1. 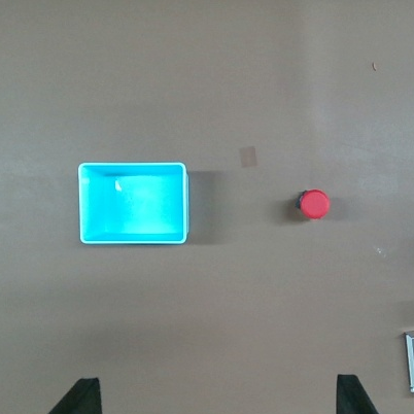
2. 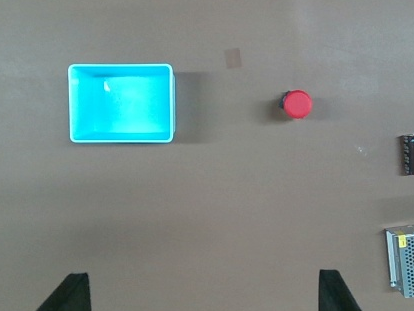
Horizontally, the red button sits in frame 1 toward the right.
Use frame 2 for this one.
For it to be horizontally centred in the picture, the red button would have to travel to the left.
